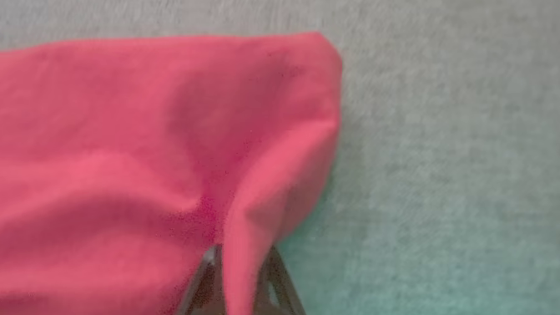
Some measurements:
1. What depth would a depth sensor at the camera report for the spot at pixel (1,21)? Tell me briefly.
Depth: 6.5 inches.
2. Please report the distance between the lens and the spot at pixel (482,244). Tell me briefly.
The camera is 3.9 inches from the spot at pixel (482,244).
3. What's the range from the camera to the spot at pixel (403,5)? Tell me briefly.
It's roughly 5.7 inches from the lens.
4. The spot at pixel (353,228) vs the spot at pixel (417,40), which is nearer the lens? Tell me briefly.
It's the spot at pixel (353,228).
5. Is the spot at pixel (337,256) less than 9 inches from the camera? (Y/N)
Y
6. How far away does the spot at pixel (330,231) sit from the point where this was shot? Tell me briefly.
Looks like 4.1 inches.
